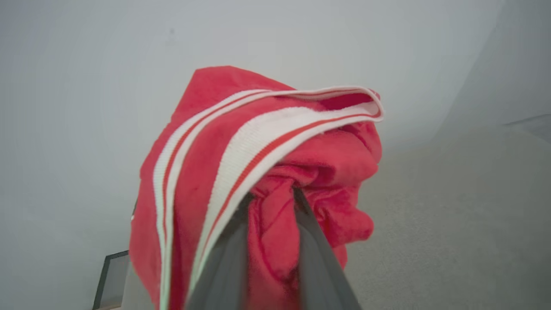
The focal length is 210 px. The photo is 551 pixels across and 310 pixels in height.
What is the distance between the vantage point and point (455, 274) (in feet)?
1.107

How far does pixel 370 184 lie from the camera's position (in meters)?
0.487

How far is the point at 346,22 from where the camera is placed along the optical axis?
40.4 centimetres

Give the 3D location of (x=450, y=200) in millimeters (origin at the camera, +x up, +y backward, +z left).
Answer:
(-111, -435, -376)

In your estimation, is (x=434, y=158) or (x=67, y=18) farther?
(x=434, y=158)

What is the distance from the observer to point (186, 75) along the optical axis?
403mm

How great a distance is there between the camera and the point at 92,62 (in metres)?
0.358

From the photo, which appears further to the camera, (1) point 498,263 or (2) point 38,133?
(2) point 38,133

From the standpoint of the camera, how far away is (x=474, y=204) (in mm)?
421

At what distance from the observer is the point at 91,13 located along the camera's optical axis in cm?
31.3

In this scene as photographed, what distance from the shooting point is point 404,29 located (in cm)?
43.8

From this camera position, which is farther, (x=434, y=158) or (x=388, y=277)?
(x=434, y=158)

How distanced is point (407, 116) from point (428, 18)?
266mm

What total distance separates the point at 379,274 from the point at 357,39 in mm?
447

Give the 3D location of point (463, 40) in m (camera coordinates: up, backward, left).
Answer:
(0.263, -0.486, -0.459)

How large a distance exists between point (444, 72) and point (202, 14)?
597 millimetres

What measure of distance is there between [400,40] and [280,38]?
27.2 cm

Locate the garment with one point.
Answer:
(267, 142)
